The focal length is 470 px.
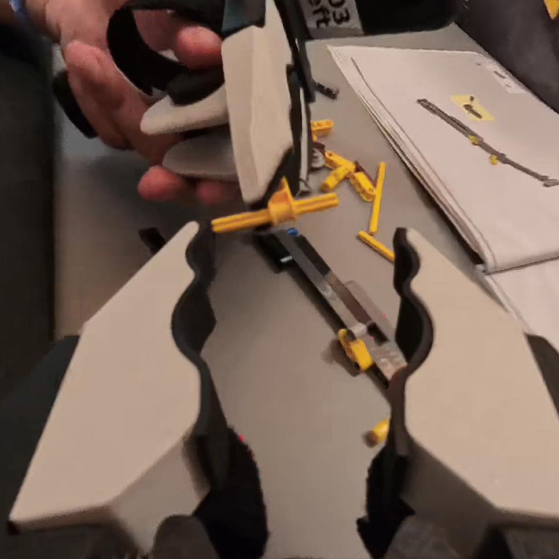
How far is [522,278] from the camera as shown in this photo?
0.982 feet

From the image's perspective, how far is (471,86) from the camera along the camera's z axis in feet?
1.44

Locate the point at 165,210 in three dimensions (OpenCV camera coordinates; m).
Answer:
(-0.063, -0.039, 0.273)

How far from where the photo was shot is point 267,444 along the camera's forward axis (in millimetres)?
209

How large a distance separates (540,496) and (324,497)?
0.507ft

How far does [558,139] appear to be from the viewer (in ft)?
1.29

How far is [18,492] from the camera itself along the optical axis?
67mm

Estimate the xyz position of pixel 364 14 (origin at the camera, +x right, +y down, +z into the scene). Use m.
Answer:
(0.045, -0.135, 0.235)

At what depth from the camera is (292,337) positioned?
0.24 m

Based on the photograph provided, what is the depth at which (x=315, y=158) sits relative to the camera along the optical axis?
322 mm

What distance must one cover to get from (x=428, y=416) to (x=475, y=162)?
335 millimetres

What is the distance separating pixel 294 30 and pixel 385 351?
0.532ft

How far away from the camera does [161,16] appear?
0.21 meters

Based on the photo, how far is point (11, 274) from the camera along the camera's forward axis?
20.9 centimetres

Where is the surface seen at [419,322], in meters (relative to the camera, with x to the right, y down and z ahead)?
(0.031, 0.009, 0.097)
